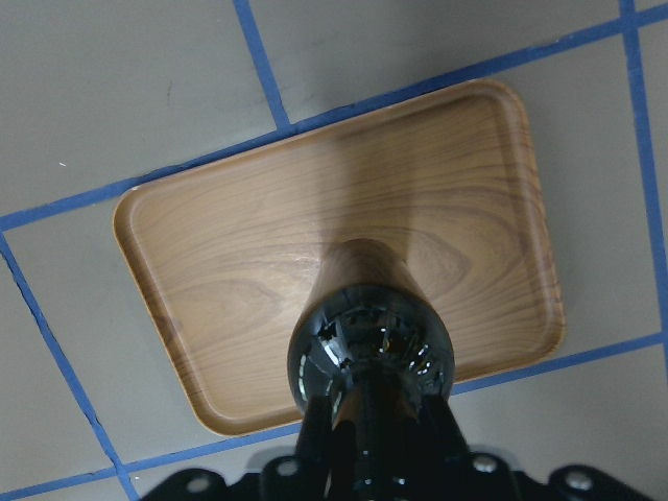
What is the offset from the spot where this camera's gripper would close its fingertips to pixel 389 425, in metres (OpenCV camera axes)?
(0.003, -0.009, -0.023)

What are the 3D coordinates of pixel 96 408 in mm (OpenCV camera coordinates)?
(-211, 138, 419)

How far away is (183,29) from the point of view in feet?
1.075

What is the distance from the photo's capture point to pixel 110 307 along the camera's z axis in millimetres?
390

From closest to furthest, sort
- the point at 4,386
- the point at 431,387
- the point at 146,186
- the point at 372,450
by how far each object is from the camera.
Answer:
the point at 372,450
the point at 431,387
the point at 146,186
the point at 4,386

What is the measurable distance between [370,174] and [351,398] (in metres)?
0.219

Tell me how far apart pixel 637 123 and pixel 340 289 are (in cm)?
26.6

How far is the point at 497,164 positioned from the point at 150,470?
396 millimetres

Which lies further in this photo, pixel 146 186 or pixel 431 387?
pixel 146 186

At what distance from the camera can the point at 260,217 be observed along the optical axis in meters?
0.363

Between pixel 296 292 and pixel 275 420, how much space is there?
12.1 centimetres

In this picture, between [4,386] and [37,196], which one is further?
[4,386]

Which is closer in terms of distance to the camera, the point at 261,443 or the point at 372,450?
the point at 372,450

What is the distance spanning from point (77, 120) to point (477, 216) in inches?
11.76

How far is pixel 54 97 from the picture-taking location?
1.125ft

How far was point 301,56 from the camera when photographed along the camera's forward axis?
0.330 m

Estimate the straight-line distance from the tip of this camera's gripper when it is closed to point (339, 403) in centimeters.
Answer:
1.4

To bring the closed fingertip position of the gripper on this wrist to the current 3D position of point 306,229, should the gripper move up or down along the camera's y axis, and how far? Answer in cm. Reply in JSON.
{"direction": "up", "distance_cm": 7.4}

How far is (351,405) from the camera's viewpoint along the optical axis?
153 millimetres

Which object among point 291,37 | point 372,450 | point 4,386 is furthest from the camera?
point 4,386

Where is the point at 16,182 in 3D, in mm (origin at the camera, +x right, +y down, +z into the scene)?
(-242, -51, 362)

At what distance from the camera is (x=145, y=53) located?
1.092ft

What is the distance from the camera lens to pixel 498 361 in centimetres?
39.1

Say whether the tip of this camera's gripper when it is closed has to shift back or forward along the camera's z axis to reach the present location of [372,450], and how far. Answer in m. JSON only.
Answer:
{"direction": "back", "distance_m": 0.034}

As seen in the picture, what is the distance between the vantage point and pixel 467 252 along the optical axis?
36.6 cm

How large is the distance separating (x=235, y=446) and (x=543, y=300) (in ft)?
0.947

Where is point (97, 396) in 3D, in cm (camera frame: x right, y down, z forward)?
(-20.8, 12.6, 41.5)
